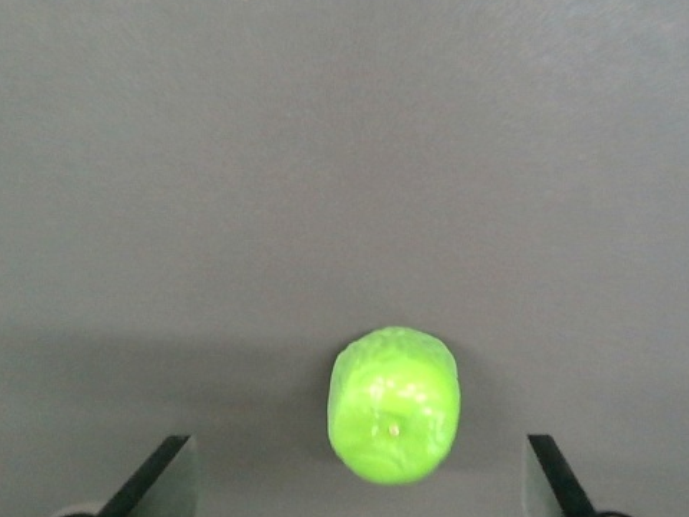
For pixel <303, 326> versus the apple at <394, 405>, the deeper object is pixel <303, 326>.
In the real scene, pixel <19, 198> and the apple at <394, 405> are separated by 247mm, point to point.
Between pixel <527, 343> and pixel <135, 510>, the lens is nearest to pixel <135, 510>.
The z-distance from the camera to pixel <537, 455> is 130mm.
